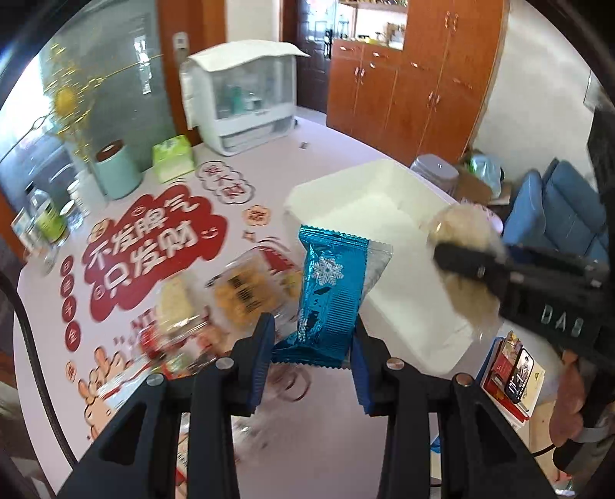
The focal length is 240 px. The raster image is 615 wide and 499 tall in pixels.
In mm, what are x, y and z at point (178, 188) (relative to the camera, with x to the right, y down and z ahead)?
(-299, -168, 478)

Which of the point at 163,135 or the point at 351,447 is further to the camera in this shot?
the point at 163,135

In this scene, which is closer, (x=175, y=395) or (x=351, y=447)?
(x=175, y=395)

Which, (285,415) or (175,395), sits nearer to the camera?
(175,395)

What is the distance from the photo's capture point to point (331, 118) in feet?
6.72

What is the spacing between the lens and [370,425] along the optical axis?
23.0cm

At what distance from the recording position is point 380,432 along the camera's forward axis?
0.734 feet

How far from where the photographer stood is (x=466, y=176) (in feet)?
3.99

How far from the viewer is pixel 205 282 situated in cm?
34.0

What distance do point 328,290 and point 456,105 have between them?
182.2 centimetres

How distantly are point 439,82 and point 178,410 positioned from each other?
1933 millimetres

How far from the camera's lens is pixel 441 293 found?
33.8cm

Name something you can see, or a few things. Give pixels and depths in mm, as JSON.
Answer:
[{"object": "blue snack packet", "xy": [327, 303], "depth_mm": 98}, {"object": "open white bin", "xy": [384, 230], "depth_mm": 411}, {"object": "tabletop", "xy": [319, 441], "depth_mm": 218}]

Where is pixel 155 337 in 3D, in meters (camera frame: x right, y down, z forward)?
(-0.196, 0.101, 0.252)

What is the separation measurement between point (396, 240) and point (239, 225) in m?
0.28

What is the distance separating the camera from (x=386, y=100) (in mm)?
1521

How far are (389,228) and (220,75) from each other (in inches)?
19.42

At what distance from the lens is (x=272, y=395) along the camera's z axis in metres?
0.25
